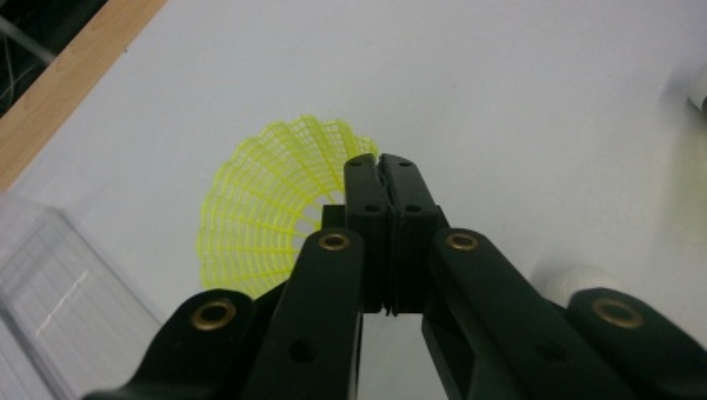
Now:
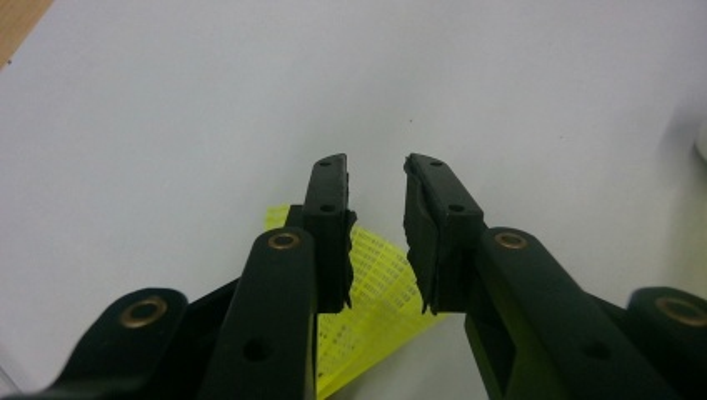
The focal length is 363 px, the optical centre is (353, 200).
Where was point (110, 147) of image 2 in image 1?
[205, 112]
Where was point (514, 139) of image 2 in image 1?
[539, 97]
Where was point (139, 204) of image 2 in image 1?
[228, 153]
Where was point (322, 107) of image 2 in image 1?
[381, 78]
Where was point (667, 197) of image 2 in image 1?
[668, 138]
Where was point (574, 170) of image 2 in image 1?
[589, 120]
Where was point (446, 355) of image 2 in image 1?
hidden
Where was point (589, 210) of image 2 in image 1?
[603, 149]
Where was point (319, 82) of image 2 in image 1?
[378, 60]
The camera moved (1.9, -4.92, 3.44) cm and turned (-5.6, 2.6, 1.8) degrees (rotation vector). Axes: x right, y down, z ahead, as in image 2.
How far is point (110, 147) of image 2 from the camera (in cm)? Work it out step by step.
Same point in image 1: (205, 112)
Lens distortion: small
With the camera's turn undone = (205, 112) rotated by (5.6, -2.6, -1.8) degrees = (177, 76)
Shift in y = 76 - 147 = -71 px
Pixels from centre = 76 - 200 = -124 px
Depth = (focal length * move down - pixels from centre * move ahead) / shift = (363 * (-4.92) - (-124) * 3.44) / (-71) = (-1785.96 - (-426.56)) / (-71) = -1359.4 / (-71) = 19.1 cm
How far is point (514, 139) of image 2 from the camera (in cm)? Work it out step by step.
Same point in image 1: (539, 97)
Lens distortion: small
With the camera's turn undone = (539, 97) rotated by (5.6, -2.6, -1.8) degrees = (521, 55)
Shift in y = 55 - 139 = -84 px
Pixels from centre = 55 - 200 = -145 px
Depth = (focal length * move down - pixels from centre * move ahead) / shift = (363 * (-4.92) - (-145) * 3.44) / (-84) = (-1785.96 - (-498.8)) / (-84) = -1287.16 / (-84) = 15.3 cm
